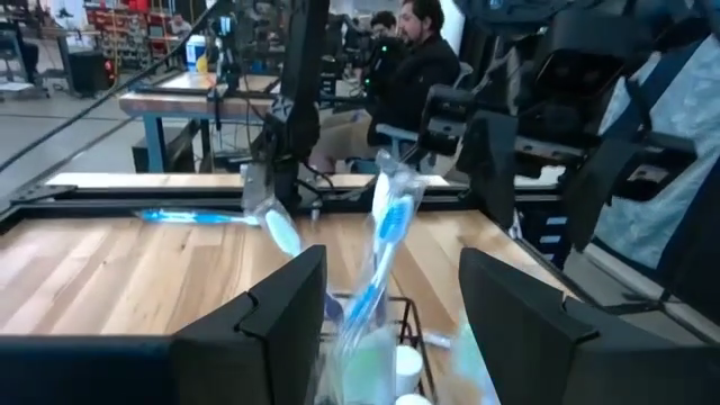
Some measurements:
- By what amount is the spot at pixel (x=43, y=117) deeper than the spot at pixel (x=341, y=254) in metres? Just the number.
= 3.252
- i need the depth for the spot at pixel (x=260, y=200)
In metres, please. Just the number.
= 0.583
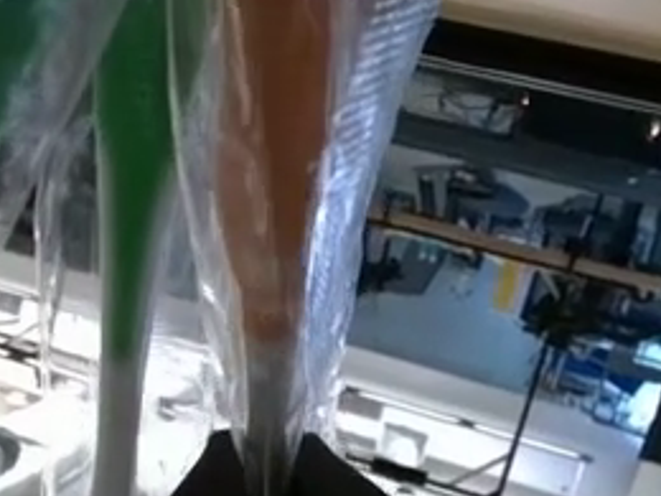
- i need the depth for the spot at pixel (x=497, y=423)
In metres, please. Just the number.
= 3.628
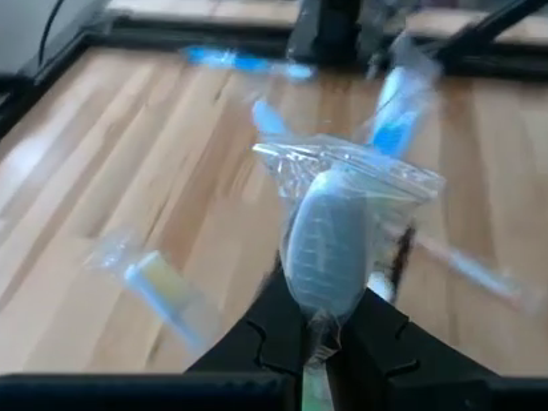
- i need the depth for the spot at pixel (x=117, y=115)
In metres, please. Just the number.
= 0.528
